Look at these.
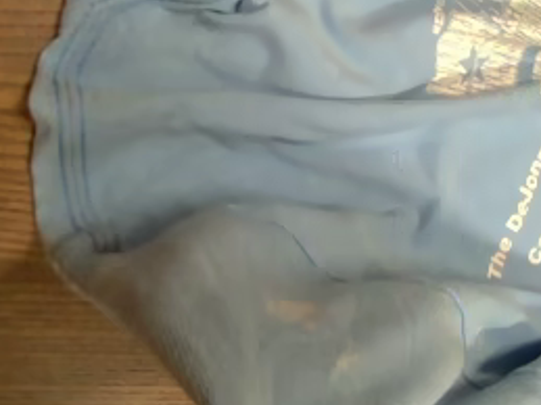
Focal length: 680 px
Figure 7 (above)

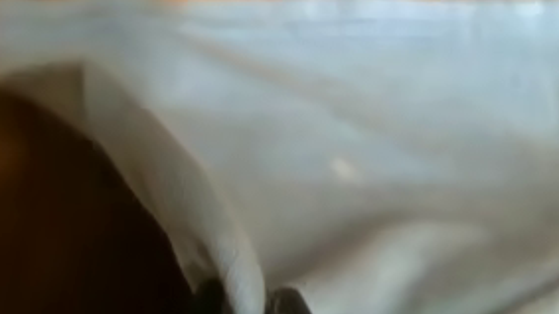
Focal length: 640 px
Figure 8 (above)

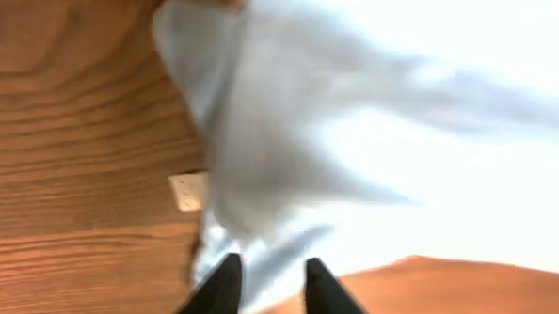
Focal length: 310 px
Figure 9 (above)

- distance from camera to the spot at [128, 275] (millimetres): 211
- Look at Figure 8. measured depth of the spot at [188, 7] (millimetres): 204
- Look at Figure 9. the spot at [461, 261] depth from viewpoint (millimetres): 241
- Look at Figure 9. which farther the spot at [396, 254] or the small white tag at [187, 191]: spot at [396, 254]
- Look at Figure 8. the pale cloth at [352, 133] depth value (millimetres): 222
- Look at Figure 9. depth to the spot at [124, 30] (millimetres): 129
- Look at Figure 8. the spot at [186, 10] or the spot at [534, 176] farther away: spot at [534, 176]
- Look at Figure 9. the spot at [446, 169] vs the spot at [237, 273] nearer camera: spot at [237, 273]
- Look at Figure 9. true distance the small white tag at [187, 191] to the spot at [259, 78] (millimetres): 78
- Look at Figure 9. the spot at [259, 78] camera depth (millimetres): 147
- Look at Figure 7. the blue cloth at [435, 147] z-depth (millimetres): 303
